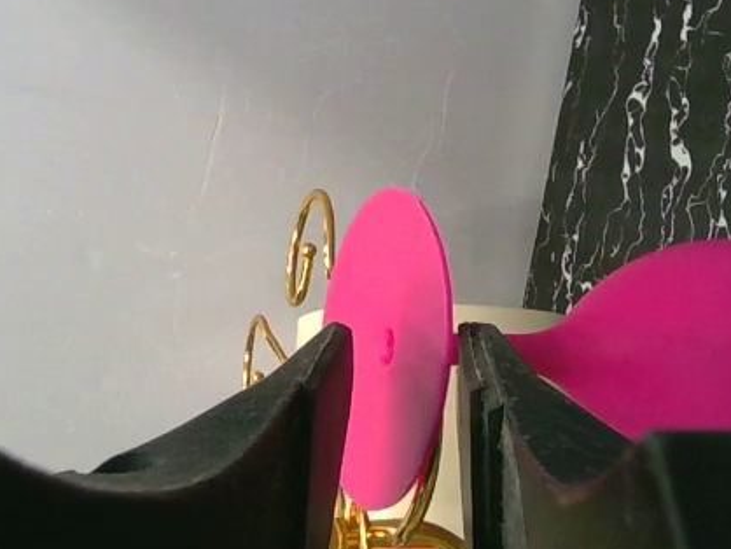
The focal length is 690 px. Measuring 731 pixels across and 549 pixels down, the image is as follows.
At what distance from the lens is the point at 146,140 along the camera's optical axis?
0.59m

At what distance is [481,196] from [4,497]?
693 mm

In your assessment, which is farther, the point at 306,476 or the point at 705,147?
the point at 705,147

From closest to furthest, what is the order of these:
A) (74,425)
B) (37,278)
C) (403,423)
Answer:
(403,423), (37,278), (74,425)

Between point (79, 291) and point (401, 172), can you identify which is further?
point (401, 172)

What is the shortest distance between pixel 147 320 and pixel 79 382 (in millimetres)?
78

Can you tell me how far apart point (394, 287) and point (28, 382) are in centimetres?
54.8

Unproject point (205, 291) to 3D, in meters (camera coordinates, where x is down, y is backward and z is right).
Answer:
(0.015, -0.643, -0.143)

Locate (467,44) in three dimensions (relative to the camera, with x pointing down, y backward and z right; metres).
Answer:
(-0.224, -0.659, 0.100)

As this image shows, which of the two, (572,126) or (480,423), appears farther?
(572,126)

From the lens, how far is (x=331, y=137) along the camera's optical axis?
25.26 inches

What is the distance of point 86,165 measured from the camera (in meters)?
0.58

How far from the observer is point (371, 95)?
0.64 metres

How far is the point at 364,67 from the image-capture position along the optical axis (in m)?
0.63

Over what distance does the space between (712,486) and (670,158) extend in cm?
55.3

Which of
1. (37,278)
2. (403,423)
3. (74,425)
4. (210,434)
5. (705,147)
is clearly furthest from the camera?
(74,425)

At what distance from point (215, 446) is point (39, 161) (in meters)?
0.56

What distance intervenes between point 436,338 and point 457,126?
56.7cm

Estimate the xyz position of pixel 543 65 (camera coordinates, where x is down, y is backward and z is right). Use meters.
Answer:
(-0.213, -0.682, 0.181)

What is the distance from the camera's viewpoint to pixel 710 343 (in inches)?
7.21

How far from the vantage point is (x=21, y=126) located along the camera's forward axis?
563 mm

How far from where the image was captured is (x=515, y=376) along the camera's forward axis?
0.10 m

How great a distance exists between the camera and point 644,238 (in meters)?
0.55
